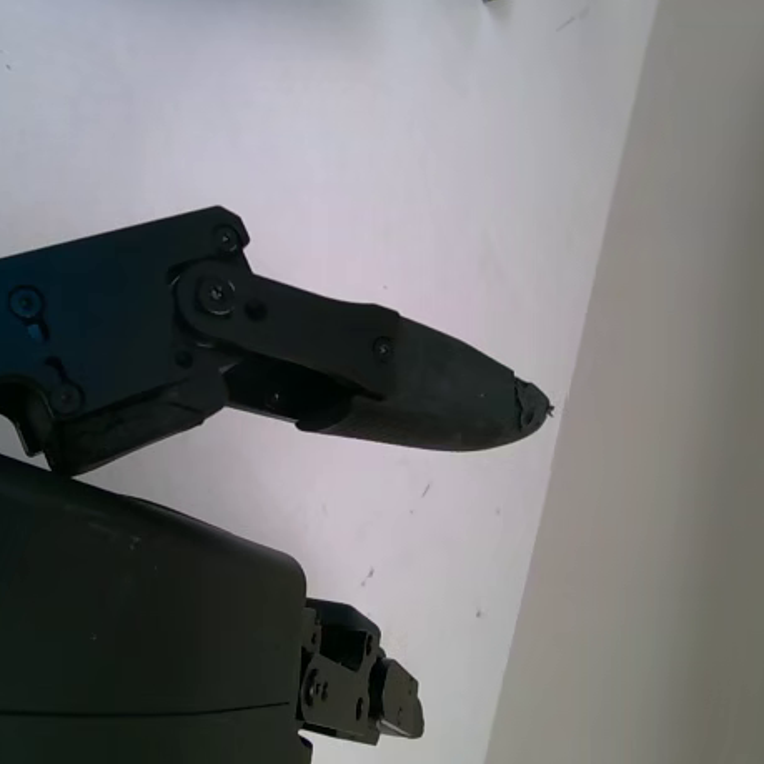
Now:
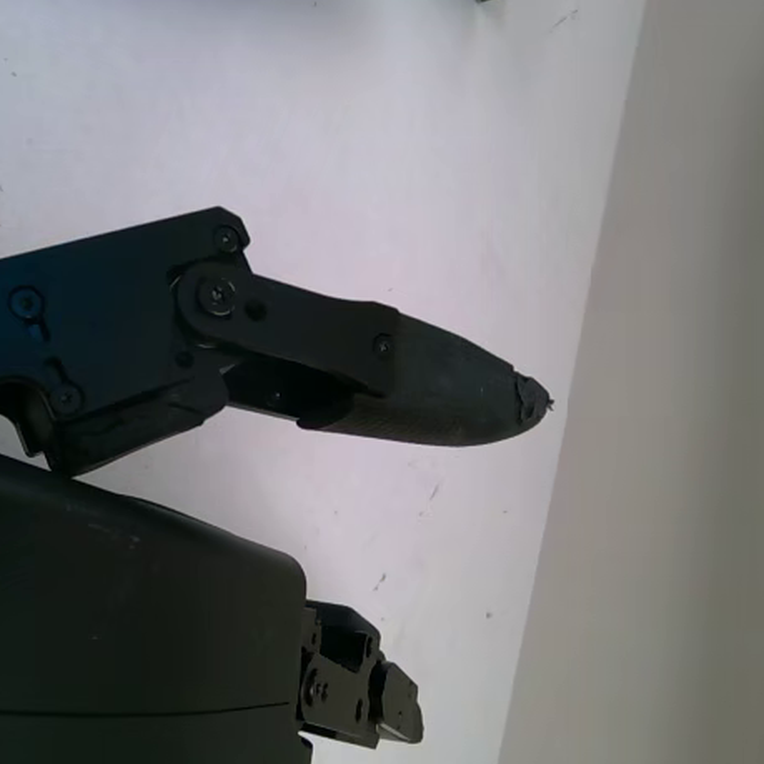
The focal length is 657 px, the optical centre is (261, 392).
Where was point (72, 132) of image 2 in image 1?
[65, 124]
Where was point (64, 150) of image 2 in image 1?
[56, 142]
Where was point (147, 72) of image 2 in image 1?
[142, 65]
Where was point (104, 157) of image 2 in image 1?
[97, 149]
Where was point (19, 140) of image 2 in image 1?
[11, 132]
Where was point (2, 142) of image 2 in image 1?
out of view
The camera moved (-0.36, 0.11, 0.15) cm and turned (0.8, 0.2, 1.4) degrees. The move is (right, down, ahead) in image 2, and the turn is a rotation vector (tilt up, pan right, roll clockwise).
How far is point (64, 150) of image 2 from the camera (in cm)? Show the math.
Same point in image 1: (56, 142)
Lens distortion: small
Without the rotation = (56, 142) rotated by (-0.8, -0.2, -1.4) degrees = (49, 157)
Disparity in x = 49 - 64 = -15 px
Pixels from centre = 49 - 261 = -212 px
Depth = (focal length * move right - pixels from centre * move ahead) / disparity = (657 * (-0.36) - (-212) * 0.15) / (-15) = (-236.52 - (-31.8)) / (-15) = -204.72 / (-15) = 13.6 cm
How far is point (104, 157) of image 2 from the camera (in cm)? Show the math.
Same point in image 1: (97, 149)
Lens distortion: small
Without the rotation = (97, 149) rotated by (-0.8, -0.2, -1.4) degrees = (90, 163)
Disparity in x = 90 - 104 = -14 px
Pixels from centre = 90 - 261 = -171 px
Depth = (focal length * move right - pixels from centre * move ahead) / disparity = (657 * (-0.36) - (-171) * 0.15) / (-14) = (-236.52 - (-25.65)) / (-14) = -210.87 / (-14) = 15.1 cm
